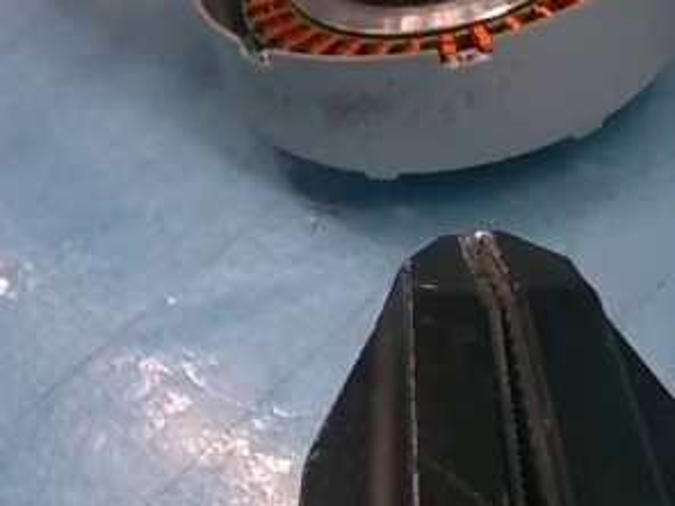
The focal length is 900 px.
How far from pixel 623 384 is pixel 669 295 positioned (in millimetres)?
73

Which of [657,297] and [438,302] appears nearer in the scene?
[438,302]

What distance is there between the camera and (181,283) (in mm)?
169

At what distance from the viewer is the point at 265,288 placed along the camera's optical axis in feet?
0.54

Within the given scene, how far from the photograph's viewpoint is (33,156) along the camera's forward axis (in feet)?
0.69

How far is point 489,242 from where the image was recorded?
9.4cm

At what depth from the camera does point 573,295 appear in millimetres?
80

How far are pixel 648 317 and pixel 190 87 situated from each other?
122 mm

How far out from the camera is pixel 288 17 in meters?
0.17

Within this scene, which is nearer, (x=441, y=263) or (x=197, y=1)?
(x=441, y=263)

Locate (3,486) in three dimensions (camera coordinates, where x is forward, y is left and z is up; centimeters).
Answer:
(14.8, 5.3, -3.7)

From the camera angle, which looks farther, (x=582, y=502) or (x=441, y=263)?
(x=441, y=263)

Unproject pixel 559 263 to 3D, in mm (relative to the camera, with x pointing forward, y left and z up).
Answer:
(87, -22, -1)

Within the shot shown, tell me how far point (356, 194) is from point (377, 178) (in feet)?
0.05

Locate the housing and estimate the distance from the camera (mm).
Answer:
(438, 14), 154 mm

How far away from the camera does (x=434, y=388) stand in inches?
2.79

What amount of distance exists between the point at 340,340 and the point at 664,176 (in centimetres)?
6.2

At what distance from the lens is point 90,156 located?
0.20 metres
